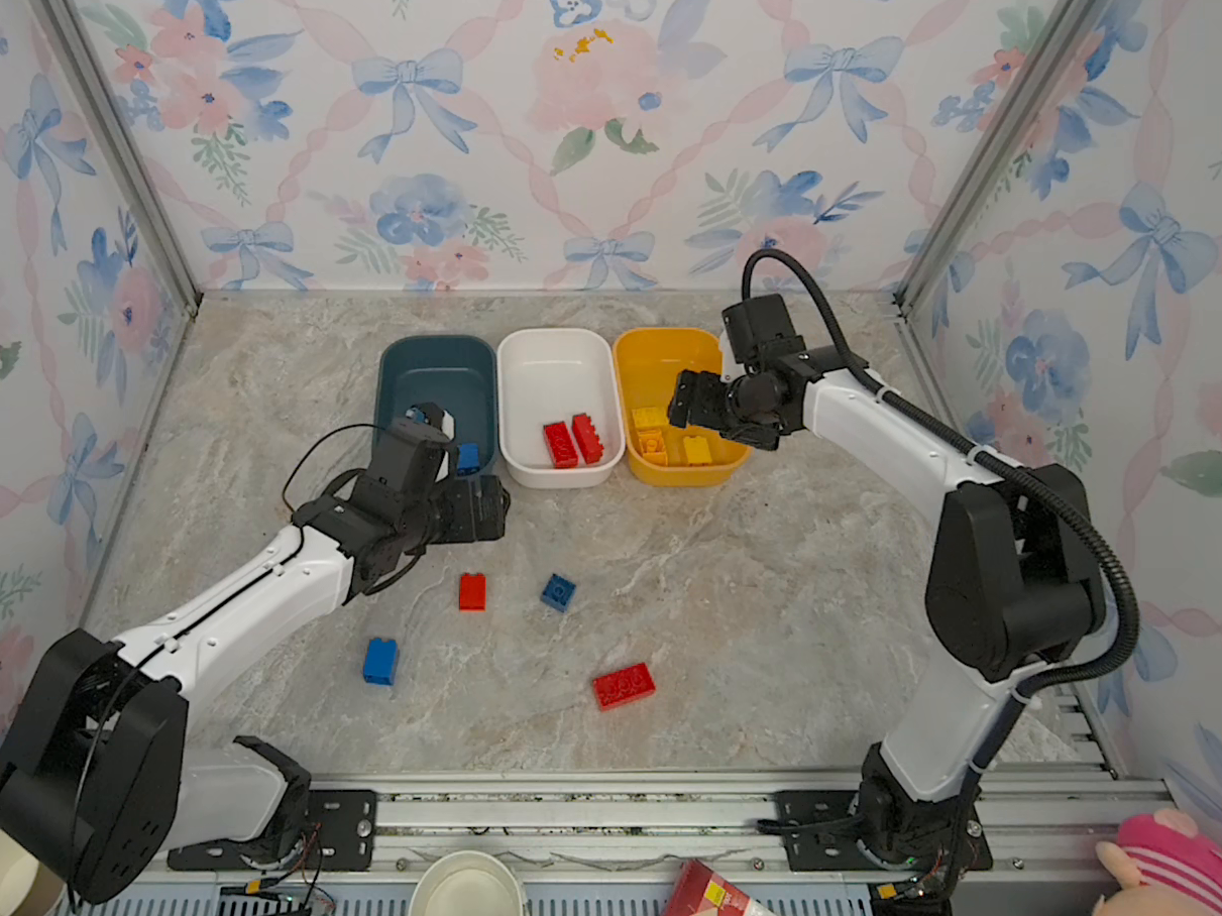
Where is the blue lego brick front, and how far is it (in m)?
(380, 655), 0.853 m
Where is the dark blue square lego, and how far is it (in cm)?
(558, 590), 89.9 cm
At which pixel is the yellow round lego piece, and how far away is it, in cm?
(650, 441), 100.6 cm
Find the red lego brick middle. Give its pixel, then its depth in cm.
(592, 447), 102.4 cm
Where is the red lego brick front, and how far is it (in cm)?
(617, 689), 83.2 cm
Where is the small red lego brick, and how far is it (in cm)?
(473, 587), 91.5 cm
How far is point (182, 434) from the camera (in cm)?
106.4
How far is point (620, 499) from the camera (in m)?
1.00
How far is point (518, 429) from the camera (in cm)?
106.4
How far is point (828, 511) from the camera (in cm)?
98.7
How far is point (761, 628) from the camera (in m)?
0.89
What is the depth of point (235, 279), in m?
1.25
